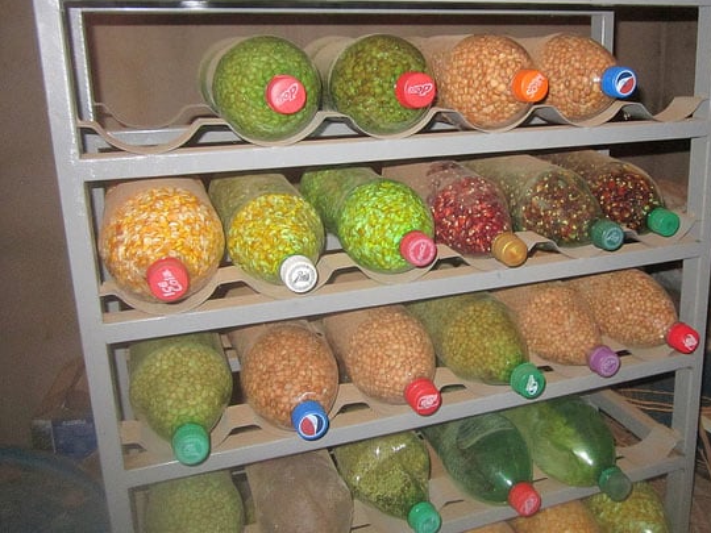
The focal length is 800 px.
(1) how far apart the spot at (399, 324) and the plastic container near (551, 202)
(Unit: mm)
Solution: Estimated: 196 millimeters.
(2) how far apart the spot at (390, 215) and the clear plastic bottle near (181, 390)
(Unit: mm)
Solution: Estimated: 249 millimeters.
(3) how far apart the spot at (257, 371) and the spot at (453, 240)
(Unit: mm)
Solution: Estimated: 224 millimeters.
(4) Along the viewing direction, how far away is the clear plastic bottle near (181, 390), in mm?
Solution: It's about 725 millimeters away.
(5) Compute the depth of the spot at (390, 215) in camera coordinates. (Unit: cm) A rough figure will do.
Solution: It's roughly 72 centimeters from the lens.
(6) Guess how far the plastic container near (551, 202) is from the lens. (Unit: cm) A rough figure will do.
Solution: Estimated at 81 centimeters.
